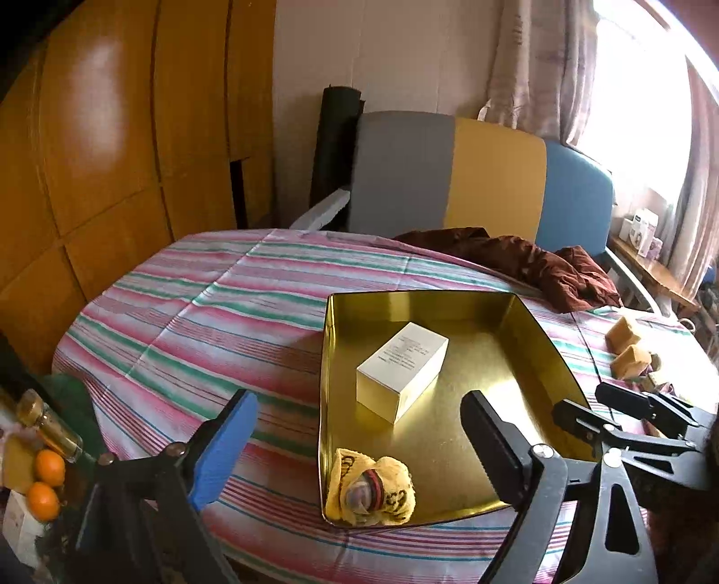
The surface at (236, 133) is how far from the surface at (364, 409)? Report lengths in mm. 1175 mm
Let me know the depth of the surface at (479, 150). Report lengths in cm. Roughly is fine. 82 cm
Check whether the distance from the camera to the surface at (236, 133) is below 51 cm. nope
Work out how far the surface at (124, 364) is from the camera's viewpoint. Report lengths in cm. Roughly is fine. 30 cm
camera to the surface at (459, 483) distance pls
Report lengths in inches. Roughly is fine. 8 in
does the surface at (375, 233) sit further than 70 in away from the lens nope
